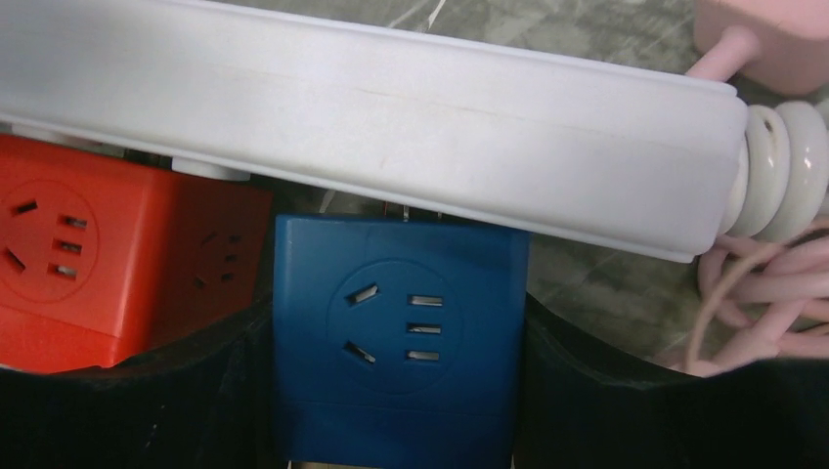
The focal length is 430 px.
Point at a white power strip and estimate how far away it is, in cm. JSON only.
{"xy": [565, 147], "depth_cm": 8.0}
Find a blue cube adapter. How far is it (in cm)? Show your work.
Pixel: (398, 292)
Edges: (274, 338), (519, 351)
Size in pixels = √((519 − 274)² + (351 − 338)²) = 245 px
Actual size ≈ 5.7 cm
Distance from the camera = focal length × actual size / size in pixels = 430 × 5.7 / 245 = 10.0 cm
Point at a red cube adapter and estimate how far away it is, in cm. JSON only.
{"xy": [130, 238], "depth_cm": 10.3}
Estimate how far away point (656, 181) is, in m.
0.08
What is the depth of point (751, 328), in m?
0.14
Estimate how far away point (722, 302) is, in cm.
14.6
